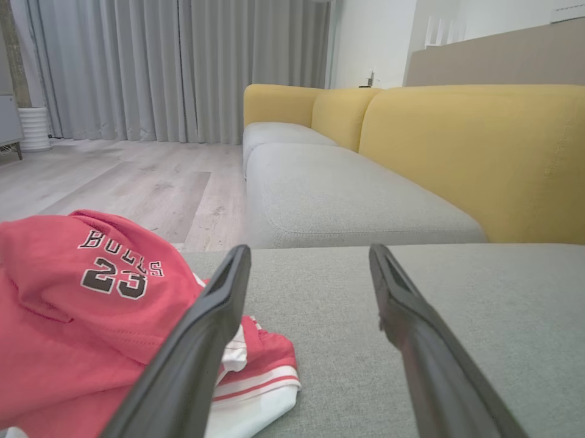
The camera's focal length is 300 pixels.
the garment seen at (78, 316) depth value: 0.6 ft
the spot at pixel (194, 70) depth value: 10.8 ft
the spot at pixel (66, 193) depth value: 5.7 ft
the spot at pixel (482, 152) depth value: 2.6 ft
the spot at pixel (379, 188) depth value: 2.7 ft
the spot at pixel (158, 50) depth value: 10.4 ft
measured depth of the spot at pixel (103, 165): 7.7 ft
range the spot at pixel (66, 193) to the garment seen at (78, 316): 6.4 ft
